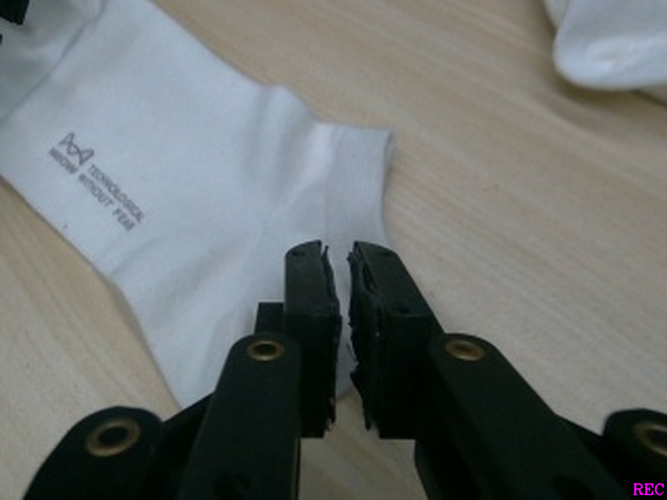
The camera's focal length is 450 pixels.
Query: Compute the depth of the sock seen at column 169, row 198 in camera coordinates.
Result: about 13.8 cm
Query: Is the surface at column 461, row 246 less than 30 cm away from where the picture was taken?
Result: yes
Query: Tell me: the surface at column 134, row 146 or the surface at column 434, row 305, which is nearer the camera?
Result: the surface at column 434, row 305
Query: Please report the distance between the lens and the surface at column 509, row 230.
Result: about 13.4 cm
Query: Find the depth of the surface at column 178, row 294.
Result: about 12.4 cm
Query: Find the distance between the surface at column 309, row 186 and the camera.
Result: about 13.4 cm
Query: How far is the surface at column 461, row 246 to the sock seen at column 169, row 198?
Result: about 8.9 cm
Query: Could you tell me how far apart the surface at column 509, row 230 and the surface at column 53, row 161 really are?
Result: about 14.7 cm
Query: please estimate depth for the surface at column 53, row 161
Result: about 14.5 cm
